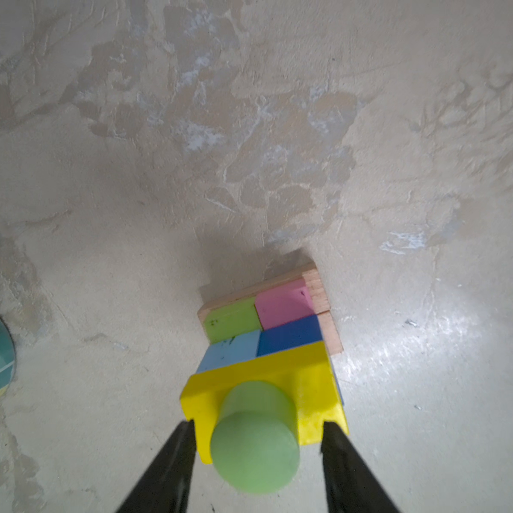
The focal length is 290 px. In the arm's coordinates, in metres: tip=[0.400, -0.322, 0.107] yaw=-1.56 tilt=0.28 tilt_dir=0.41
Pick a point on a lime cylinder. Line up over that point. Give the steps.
Lime cylinder: pixel (255, 439)
Going straight down, the gripper lands at: (256, 409)
Offset right in the picture ≈ 0.000 m
Offset up in the picture ≈ -0.008 m
Picture right, in the arm's axes = (cos(yaw), sin(yaw)) = (cos(-1.56), sin(-1.56)) = (0.011, -1.000)
Picture up, in the arm's axes = (-sin(yaw), cos(yaw)) = (1.000, 0.011)
Move = offset right × picture right + offset up × picture up = 0.000 × (0.011, -1.000) + (-0.008) × (1.000, 0.011) = (-0.008, 0.000) m
New position = tip + move = (0.400, -0.322) + (-0.008, 0.000) = (0.392, -0.322) m
Length of the move = √((-0.008)² + 0.000²) = 0.008 m
Lined up before the move (within 0.02 m)? 0.008 < 0.02, so yes
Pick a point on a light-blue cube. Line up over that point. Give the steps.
Light-blue cube: pixel (231, 355)
Going straight down, the gripper lands at: (256, 409)
Offset right in the picture ≈ -0.016 m
Offset up in the picture ≈ -0.005 m (measured parallel to the ground, though from here the point appears above the landing spot)
Picture right, in the arm's axes = (cos(yaw), sin(yaw)) = (cos(-1.56), sin(-1.56)) = (0.011, -1.000)
Picture up, in the arm's axes = (-sin(yaw), cos(yaw)) = (1.000, 0.011)
Move = offset right × picture right + offset up × picture up = -0.016 × (0.011, -1.000) + (-0.005) × (1.000, 0.011) = (-0.005, 0.016) m
New position = tip + move = (0.400, -0.322) + (-0.005, 0.016) = (0.395, -0.306) m
Length of the move = √((-0.005)² + 0.016²) = 0.017 m
Lined up before the move (within 0.02 m)? 0.017 < 0.02, so yes
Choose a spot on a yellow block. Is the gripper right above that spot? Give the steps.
Yellow block: pixel (312, 381)
Going straight down, the gripper lands at: (256, 409)
Offset right in the picture ≈ 0.020 m
Offset up in the picture ≈ 0.002 m
Picture right, in the arm's axes = (cos(yaw), sin(yaw)) = (cos(-1.56), sin(-1.56)) = (0.011, -1.000)
Picture up, in the arm's axes = (-sin(yaw), cos(yaw)) = (1.000, 0.011)
Move = offset right × picture right + offset up × picture up = 0.020 × (0.011, -1.000) + 0.002 × (1.000, 0.011) = (0.002, -0.020) m
New position = tip + move = (0.400, -0.322) + (0.002, -0.020) = (0.402, -0.342) m
Length of the move = √(0.002² + (-0.020)²) = 0.02010 m
Lined up (within 0.02 m)? 0.02010 ≥ 0.02, so no
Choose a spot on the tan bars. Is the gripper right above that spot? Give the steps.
Tan bars: pixel (318, 289)
Going straight down, the gripper lands at: (256, 409)
Offset right in the picture ≈ 0.027 m
Offset up in the picture ≈ 0.015 m
Picture right, in the arm's axes = (cos(yaw), sin(yaw)) = (cos(-1.56), sin(-1.56)) = (0.011, -1.000)
Picture up, in the arm's axes = (-sin(yaw), cos(yaw)) = (1.000, 0.011)
Move = offset right × picture right + offset up × picture up = 0.027 × (0.011, -1.000) + 0.015 × (1.000, 0.011) = (0.015, -0.027) m
New position = tip + move = (0.400, -0.322) + (0.015, -0.027) = (0.415, -0.349) m
Length of the move = √(0.015² + (-0.027)²) = 0.031 m
Lined up (within 0.02 m)? 0.031 ≥ 0.02, so no
